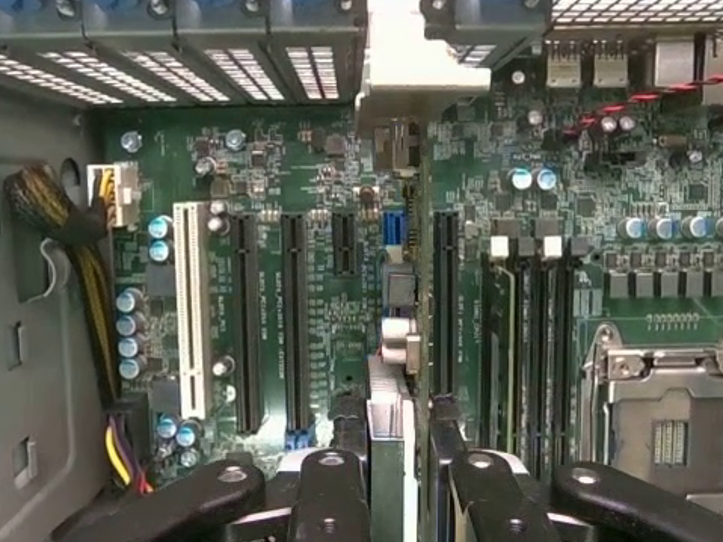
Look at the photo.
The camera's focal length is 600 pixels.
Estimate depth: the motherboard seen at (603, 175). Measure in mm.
239 mm
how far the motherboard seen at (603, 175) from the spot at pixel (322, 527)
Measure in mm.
198 mm
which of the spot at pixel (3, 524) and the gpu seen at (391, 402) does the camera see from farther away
the spot at pixel (3, 524)
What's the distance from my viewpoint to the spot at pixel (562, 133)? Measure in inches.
9 in
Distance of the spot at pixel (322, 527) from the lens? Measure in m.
0.09 m
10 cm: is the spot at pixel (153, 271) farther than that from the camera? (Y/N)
Y
